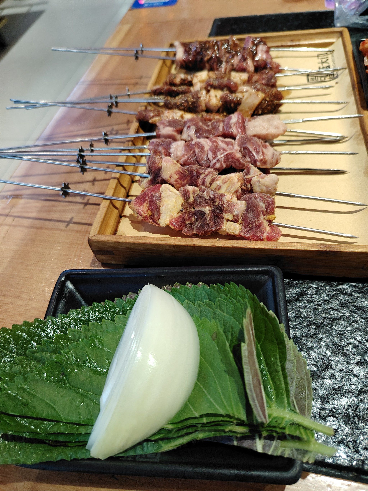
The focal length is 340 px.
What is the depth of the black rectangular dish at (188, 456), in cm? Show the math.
Edge pixels: (30, 467), (301, 467)
Actual size ≈ 17.9 cm
Size in pixels = 301 - 30 = 271 px
Depth = focal length × actual size / size in pixels = 340 × 17.9 / 271 = 22.5 cm
